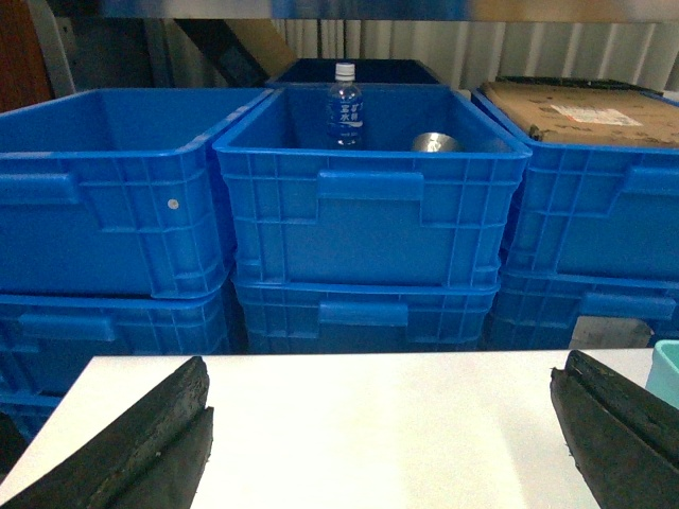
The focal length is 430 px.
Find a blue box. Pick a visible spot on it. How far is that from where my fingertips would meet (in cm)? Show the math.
Where the fingertips would meet: pixel (387, 362), depth ~ 10.0 cm
Blue box: pixel (383, 214), depth ~ 44.5 cm
Forward = object depth - fingertip depth = 44.5 - 10.0 = 34.5 cm
Right of the fingertips ~ 2.6 cm
Down from the fingertips ~ -7.5 cm
Distance = sqrt(forward**2 + right**2 + down**2) = sqrt(34.5**2 + 2.6**2 + (-7.5)**2) = 35.4 cm
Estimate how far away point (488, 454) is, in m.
0.37
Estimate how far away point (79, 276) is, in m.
0.46
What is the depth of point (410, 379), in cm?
44.2
